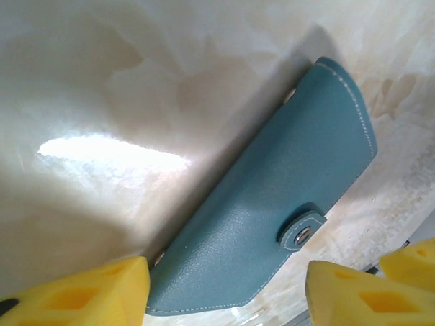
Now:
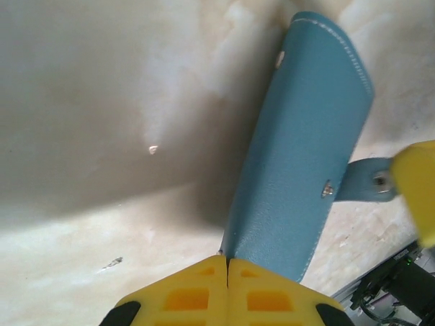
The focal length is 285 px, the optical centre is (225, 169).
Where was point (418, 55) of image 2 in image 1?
[424, 131]
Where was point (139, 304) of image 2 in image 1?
on the gripper
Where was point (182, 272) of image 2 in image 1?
on the gripper
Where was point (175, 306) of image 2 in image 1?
on the gripper
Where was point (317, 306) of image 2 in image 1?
on the gripper
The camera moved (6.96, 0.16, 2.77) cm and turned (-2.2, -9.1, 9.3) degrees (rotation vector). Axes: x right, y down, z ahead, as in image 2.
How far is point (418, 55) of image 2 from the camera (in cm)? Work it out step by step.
Same point in image 1: (424, 131)
Lens distortion: small
Corrected for the turn = (424, 131) rotated by (2.2, 9.1, -9.3) degrees = (491, 73)
Parallax in x = 491 - 418 = 73 px
Pixels from centre = 491 - 225 = 266 px
Depth = (focal length × move right - pixels from centre × move ahead) / parallax = (285 × 6.96 - 266 × 2.77) / 73 = (1983.6 - 736.82) / 73 = 1246.78 / 73 = 17.1 cm
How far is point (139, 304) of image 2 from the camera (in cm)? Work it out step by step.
Same point in image 1: it moves with the camera, so can't triangulate
Depth ≈ 6.2 cm
